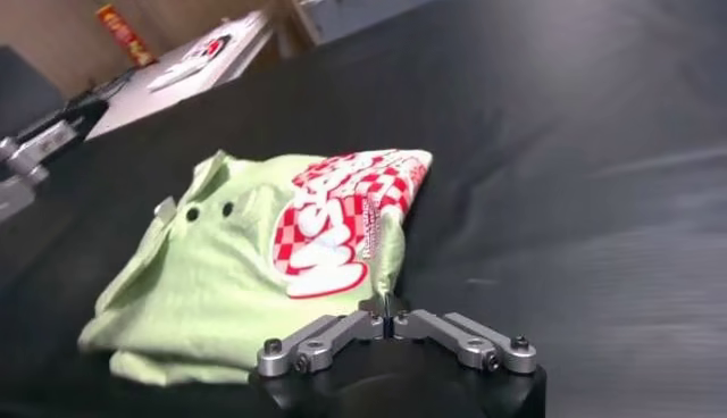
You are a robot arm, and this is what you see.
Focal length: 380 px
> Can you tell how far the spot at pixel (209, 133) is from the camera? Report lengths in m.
Close to 0.591 m.
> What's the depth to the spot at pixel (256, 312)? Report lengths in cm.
I'd estimate 24.4 cm.
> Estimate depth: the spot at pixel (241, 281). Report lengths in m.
Estimated at 0.266 m.
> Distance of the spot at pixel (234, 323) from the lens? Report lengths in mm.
About 250 mm.
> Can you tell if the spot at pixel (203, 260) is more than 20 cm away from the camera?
yes
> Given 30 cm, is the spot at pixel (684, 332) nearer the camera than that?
yes
